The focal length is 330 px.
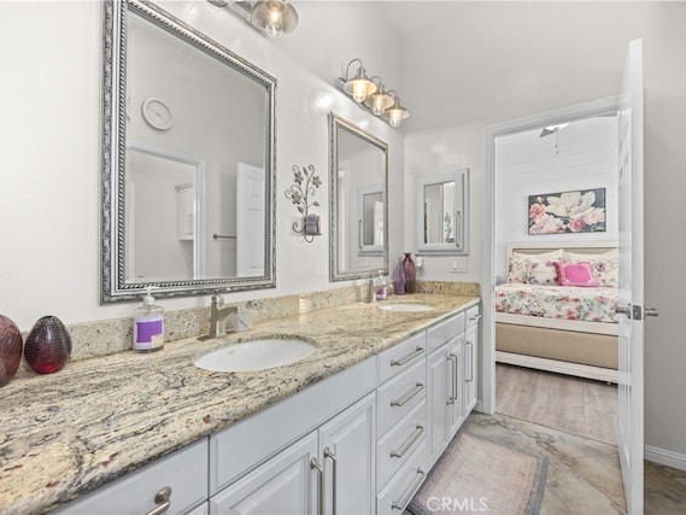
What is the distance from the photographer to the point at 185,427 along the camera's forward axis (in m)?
0.57

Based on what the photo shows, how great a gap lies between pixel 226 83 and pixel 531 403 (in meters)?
2.93

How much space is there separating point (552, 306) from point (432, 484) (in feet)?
7.44

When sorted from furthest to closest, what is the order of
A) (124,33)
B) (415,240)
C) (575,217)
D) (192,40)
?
(575,217), (415,240), (192,40), (124,33)

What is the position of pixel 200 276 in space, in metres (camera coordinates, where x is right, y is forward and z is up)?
(-0.56, 1.27, -0.08)

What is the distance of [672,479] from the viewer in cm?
180

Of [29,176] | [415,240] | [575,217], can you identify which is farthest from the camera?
[575,217]

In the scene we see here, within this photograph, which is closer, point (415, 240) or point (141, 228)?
point (141, 228)

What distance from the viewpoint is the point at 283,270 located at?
1.64m

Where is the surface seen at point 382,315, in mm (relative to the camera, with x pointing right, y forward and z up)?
(197, 1676, -293)

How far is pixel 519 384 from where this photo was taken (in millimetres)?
2946

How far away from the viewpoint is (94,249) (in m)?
0.97

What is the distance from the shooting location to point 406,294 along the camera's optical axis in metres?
2.56

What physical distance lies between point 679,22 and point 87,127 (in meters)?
2.91

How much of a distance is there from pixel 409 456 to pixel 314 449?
0.74 metres

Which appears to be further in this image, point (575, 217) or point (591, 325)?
point (575, 217)

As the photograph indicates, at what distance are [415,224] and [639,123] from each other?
1495 mm

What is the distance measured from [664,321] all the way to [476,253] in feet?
3.43

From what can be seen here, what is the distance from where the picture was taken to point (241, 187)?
1446 millimetres

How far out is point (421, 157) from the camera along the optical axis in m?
2.70

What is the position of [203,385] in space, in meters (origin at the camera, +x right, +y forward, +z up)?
(-0.33, 0.76, -0.30)

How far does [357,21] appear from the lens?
219cm

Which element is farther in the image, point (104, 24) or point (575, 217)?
point (575, 217)
